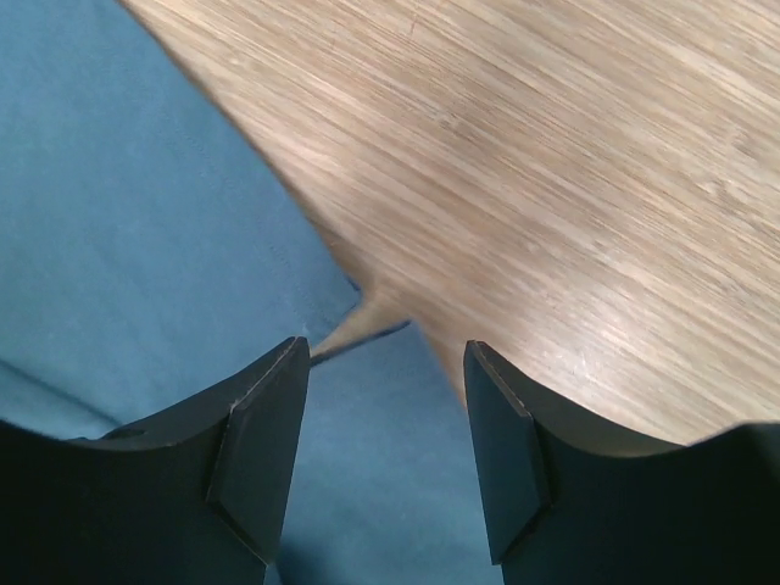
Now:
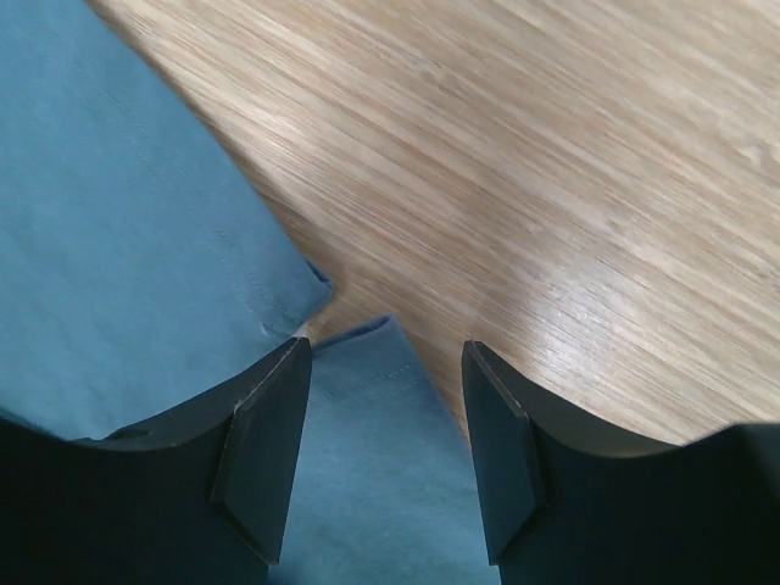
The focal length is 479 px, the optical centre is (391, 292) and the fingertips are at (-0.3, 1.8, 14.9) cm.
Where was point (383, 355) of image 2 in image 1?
[403, 354]
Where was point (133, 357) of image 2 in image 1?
[190, 354]
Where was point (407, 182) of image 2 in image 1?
[427, 208]
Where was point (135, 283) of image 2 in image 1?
[197, 290]
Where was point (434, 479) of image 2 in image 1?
[448, 465]
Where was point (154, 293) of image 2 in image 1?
[212, 298]
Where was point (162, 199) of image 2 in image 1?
[225, 220]
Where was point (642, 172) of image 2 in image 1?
[621, 202]
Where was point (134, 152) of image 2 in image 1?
[204, 183]
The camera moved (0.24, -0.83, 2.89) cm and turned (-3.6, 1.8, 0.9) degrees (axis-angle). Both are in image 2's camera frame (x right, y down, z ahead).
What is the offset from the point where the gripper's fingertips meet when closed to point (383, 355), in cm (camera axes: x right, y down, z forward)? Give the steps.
In image 1: (403, 354)
Lens distortion: small
Corrected for the turn = (403, 354) rotated by (3.6, -1.8, -0.9) degrees = (389, 324)
Parallax in y = 324 − 355 = -31 px
Pixels from centre = 324 − 292 = 32 px
Depth = (focal length × move down − pixels from centre × move ahead) ÷ parallax = (479 × (-0.83) − 32 × 2.89) ÷ (-31) = (-397.57 − 92.48) ÷ (-31) = -490.05 ÷ (-31) = 15.8 cm
Right of the camera = (x − centre x) × depth ÷ focal length = (383 − 391) × 15.8 ÷ 479 = -0.3 cm
Down from the camera = (y − centre y) × depth ÷ focal length = (355 − 292) × 15.8 ÷ 479 = 2.1 cm
From the fingertips = (right, down, depth) − fingertips = (-0.3, 2.1, 15.8) − (-0.3, 1.8, 14.9) = (0.0, 0.3, 0.9) cm
Would closing now pinch that exact spot? yes
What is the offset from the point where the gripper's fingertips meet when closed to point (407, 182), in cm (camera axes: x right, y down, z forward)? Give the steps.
In image 1: (427, 208)
Lens distortion: small
Corrected for the turn = (427, 208) rotated by (3.6, -1.8, -0.9) degrees = (411, 176)
Parallax in y = 176 − 182 = -6 px, too small to triangulate
Estimated depth ≈ 14.0 cm
Right of the camera = (x − centre x) × depth ÷ focal length = (407 − 391) × 14.0 ÷ 479 = 0.5 cm
Down from the camera = (y − centre y) × depth ÷ focal length = (182 − 292) × 14.0 ÷ 479 = -3.2 cm
From the fingertips = (right, down, depth) − fingertips = (0.5, -3.2, 14.0) − (-0.3, 1.8, 14.9) = (0.8, -5.0, -0.9) cm
Would closing now pinch that exact spot? no
